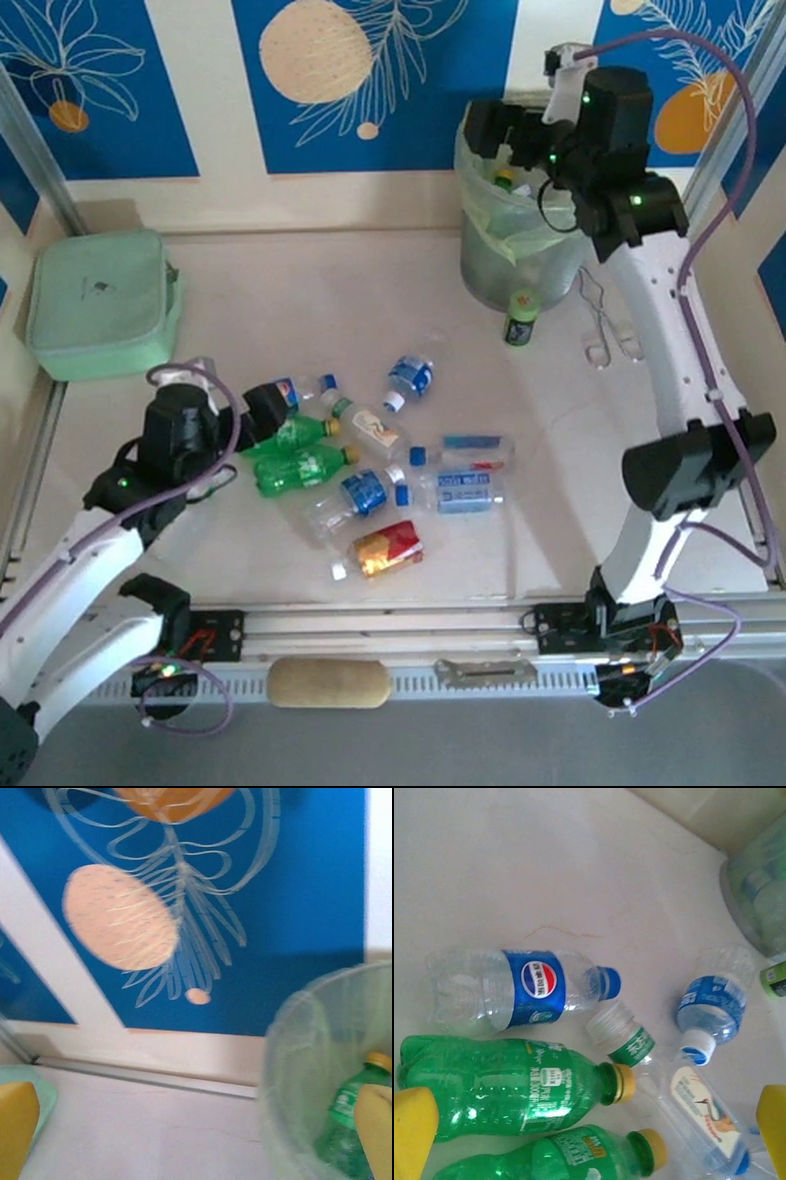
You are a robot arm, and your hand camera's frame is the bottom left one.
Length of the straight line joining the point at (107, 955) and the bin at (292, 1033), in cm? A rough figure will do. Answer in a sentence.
I get 30 cm.
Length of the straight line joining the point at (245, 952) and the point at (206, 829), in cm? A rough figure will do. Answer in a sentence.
I get 15 cm.
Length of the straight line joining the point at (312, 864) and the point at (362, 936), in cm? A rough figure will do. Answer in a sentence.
I get 10 cm.
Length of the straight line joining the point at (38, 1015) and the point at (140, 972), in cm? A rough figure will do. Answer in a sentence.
I get 36 cm.
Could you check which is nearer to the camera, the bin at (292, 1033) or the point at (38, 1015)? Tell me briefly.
The bin at (292, 1033).
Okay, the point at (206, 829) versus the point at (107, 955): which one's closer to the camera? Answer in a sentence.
That would be the point at (206, 829).
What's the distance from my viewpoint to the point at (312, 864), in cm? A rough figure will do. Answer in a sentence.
The depth is 30 cm.
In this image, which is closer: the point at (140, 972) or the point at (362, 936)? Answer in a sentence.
The point at (362, 936) is nearer the lens.
